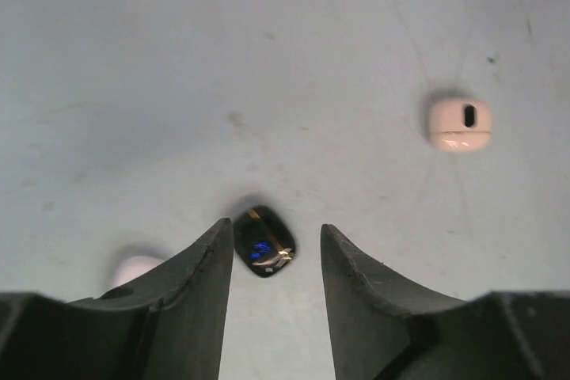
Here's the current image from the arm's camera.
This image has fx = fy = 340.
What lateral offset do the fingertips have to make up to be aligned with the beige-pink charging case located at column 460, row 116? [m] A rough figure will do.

right 0.15 metres

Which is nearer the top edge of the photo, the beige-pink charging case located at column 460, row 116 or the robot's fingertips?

the beige-pink charging case located at column 460, row 116

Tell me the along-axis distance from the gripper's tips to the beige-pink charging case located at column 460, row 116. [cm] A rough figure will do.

14 centimetres

